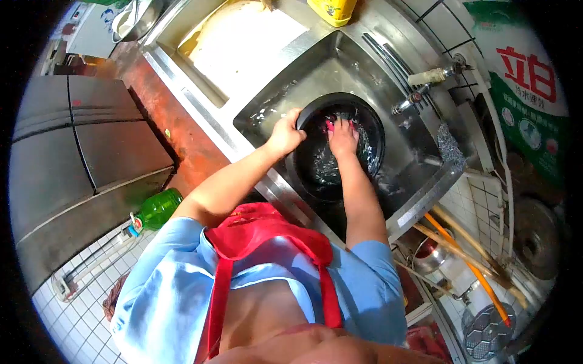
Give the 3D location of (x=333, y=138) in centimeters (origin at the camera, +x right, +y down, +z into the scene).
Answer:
(11.9, -13.8, 52.6)

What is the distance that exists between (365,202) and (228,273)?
11.74 inches

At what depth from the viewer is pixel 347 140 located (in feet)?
1.67

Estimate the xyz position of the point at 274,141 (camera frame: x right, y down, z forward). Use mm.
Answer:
(-38, -90, 372)

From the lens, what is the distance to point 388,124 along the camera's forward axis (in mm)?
537

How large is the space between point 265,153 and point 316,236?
0.603 feet

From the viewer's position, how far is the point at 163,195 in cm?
118.9

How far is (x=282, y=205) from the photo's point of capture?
1.617 feet

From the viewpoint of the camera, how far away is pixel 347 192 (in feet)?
1.41

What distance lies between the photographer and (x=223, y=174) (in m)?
0.31

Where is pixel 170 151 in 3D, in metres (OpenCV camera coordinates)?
(-0.974, -0.273, 1.230)

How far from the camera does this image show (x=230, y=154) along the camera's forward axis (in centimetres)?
48.3

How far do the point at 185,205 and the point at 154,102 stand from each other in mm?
1539

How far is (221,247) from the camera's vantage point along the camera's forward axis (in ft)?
0.71

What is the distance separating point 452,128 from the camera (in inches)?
14.56
